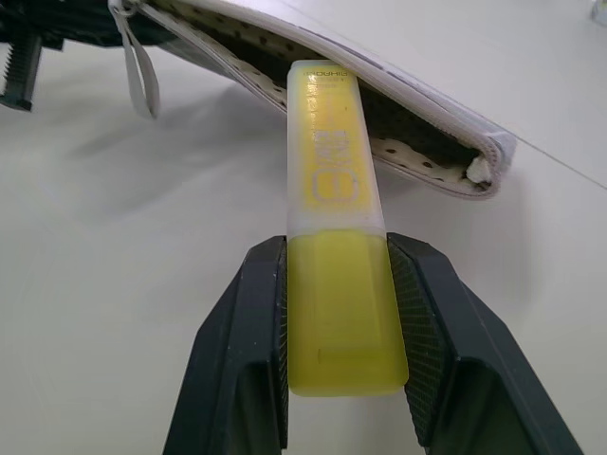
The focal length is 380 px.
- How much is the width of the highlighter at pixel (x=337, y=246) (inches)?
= 0.9
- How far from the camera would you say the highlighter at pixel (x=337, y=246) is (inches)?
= 3.5
